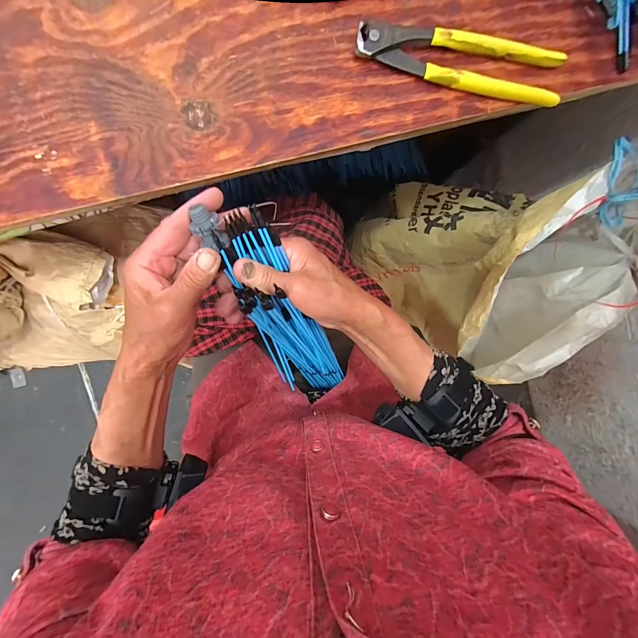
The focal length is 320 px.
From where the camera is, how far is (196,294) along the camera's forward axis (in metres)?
0.25

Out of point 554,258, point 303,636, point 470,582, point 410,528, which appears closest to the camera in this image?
point 303,636

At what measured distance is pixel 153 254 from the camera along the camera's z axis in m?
0.25

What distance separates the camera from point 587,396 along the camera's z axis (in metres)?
0.90

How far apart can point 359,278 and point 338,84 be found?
0.28 metres

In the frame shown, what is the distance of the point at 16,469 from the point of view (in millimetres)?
1139

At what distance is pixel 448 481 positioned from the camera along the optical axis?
0.825 ft

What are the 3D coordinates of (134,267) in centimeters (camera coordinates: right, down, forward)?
(-14.3, -4.0, 24.5)

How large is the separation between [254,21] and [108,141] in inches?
7.09

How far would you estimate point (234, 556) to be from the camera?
8.02 inches

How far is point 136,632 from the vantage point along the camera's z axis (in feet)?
0.55

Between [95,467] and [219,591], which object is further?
[95,467]

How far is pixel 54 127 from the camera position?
297 mm

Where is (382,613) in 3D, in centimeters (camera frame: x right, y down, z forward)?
(3.1, 14.6, 15.7)

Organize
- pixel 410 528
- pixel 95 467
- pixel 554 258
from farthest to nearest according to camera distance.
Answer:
pixel 554 258, pixel 95 467, pixel 410 528

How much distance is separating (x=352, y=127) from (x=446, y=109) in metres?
0.10

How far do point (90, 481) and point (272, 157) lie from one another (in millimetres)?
339

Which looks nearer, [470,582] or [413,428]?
[470,582]

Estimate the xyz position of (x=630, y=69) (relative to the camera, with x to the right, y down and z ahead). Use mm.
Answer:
(328, -263, 334)

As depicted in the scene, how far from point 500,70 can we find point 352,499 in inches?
16.55

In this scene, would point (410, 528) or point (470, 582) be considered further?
point (410, 528)

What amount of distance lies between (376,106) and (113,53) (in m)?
0.25

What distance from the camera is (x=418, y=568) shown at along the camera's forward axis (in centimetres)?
17.7
